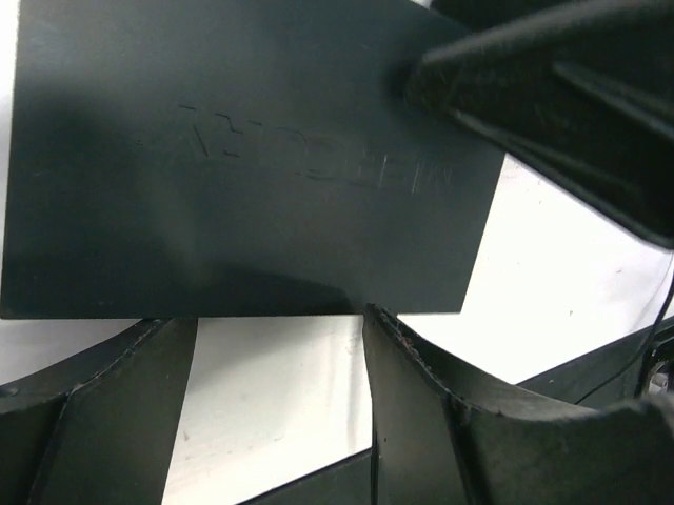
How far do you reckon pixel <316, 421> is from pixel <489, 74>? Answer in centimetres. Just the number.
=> 15
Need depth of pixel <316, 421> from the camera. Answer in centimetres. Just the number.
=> 20
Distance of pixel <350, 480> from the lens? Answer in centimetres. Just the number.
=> 22
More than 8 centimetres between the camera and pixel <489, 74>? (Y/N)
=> Y
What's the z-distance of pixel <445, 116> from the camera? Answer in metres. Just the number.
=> 0.13
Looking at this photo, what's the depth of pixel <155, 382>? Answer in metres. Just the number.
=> 0.11
